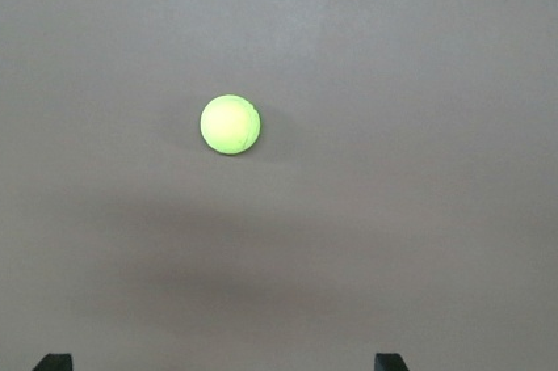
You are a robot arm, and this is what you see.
**Question:** gripper aperture needed for the tennis ball?
**Answer:** 6.5 cm.

